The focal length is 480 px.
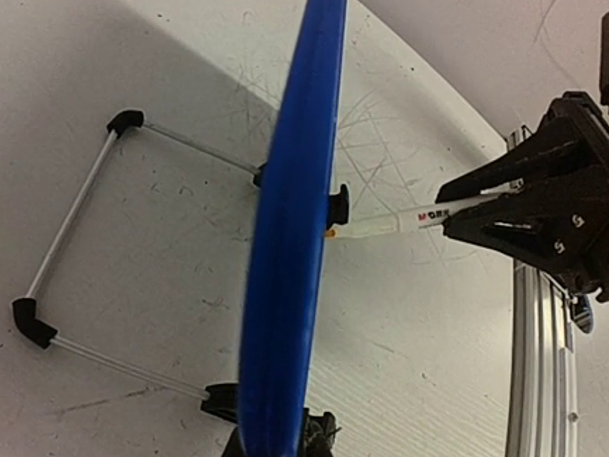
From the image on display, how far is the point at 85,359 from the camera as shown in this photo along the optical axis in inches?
8.15

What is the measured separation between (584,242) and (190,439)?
21.9cm

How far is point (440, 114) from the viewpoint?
0.590 m

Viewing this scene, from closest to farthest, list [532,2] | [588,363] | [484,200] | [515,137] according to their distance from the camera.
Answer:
[484,200] < [588,363] < [532,2] < [515,137]

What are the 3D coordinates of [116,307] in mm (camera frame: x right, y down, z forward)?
(-95, 41, 229)

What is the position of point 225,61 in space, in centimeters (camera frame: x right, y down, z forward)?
(-6.5, -14.0, 38.0)

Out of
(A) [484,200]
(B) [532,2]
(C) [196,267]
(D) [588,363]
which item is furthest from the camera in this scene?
(B) [532,2]

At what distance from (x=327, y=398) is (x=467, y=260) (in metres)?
0.236

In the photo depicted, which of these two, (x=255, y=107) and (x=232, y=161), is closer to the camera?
(x=232, y=161)

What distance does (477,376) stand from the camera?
37.5 centimetres

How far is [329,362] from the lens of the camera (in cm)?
29.5

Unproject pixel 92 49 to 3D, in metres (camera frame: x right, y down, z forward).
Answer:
(-0.150, -0.125, 0.299)

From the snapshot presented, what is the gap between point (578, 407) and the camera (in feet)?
1.443

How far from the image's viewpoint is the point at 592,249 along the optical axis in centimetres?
21.7

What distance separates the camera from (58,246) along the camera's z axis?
8.83 inches

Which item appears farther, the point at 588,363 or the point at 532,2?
the point at 532,2

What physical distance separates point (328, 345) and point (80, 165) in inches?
7.38

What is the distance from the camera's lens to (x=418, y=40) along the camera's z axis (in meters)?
0.678

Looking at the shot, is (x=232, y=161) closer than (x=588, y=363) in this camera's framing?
Yes

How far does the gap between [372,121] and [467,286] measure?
18.7 cm

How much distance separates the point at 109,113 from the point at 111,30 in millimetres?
84

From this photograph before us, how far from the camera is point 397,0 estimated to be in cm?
64.8

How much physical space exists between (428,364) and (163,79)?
0.289 metres
